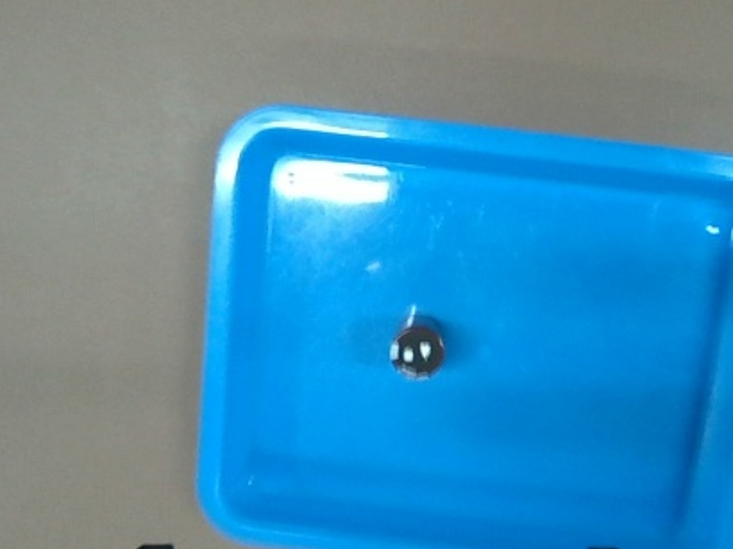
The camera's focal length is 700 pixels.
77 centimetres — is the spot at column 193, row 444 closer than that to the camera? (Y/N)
Y

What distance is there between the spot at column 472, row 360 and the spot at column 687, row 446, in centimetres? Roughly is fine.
Roughly 15 centimetres.

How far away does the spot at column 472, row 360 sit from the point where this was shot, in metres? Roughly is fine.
Depth: 0.43 metres.

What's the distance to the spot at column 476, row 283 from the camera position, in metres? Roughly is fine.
Around 0.42 metres.

